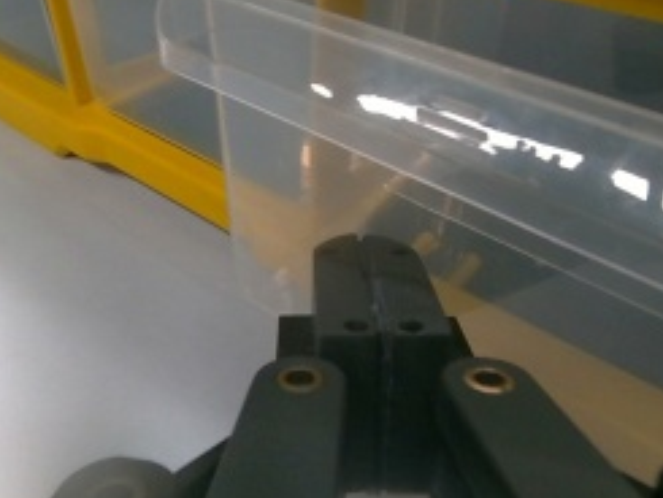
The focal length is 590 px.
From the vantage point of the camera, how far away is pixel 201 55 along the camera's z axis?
9.2cm

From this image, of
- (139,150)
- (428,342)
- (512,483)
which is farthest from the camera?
(139,150)

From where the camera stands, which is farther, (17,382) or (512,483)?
(17,382)

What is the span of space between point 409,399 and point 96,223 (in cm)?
17.0

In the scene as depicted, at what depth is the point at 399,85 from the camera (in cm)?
7.3

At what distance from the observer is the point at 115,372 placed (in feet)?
0.540

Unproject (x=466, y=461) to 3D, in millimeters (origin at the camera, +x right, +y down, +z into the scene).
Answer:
(14, 23, 64)

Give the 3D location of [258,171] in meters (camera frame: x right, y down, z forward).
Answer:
(-0.015, -0.016, 0.119)

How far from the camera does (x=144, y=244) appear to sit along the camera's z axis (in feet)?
0.677

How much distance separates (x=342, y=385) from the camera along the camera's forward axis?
0.071 m

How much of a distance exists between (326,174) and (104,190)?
0.151 metres

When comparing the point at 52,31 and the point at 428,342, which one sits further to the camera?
the point at 52,31

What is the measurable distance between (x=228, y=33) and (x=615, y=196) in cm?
5.7

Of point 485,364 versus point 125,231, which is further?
point 125,231

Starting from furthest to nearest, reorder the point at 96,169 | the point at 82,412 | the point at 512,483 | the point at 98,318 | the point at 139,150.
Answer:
1. the point at 96,169
2. the point at 139,150
3. the point at 98,318
4. the point at 82,412
5. the point at 512,483

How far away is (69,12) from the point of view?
0.207 m

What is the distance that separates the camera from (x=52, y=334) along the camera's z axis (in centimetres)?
17.4

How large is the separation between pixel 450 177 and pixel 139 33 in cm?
15.6

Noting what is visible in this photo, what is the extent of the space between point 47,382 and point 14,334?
0.91 inches

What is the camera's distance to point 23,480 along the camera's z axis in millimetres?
139

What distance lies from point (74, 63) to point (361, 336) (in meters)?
0.190

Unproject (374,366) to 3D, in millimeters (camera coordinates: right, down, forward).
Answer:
(6, 16, 81)

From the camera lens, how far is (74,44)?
0.703 feet
